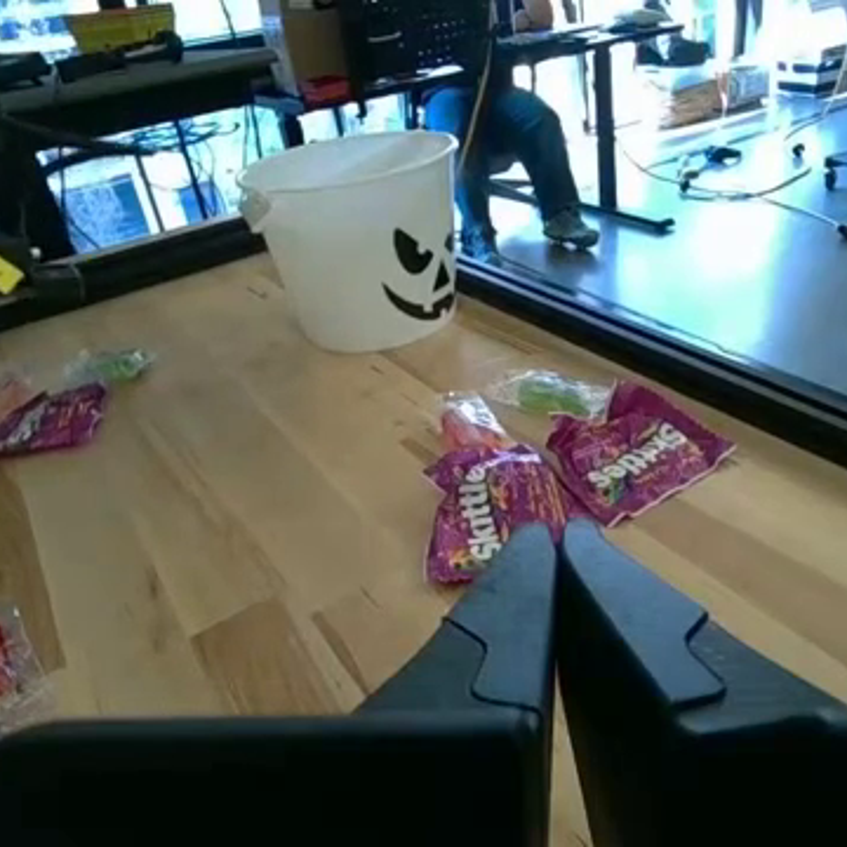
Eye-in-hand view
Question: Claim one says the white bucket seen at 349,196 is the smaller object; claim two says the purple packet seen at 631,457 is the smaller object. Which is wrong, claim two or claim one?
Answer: claim one

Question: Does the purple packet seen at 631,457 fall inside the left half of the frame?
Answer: no

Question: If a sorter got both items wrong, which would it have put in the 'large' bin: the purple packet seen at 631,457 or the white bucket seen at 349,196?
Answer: the purple packet

